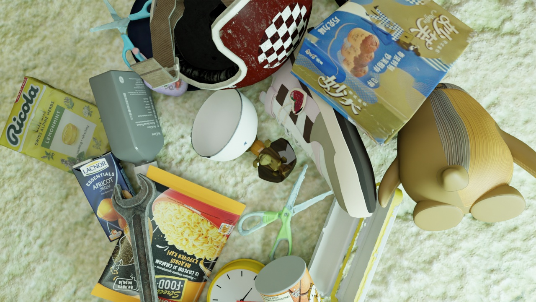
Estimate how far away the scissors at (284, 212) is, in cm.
60.6
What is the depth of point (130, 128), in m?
0.573
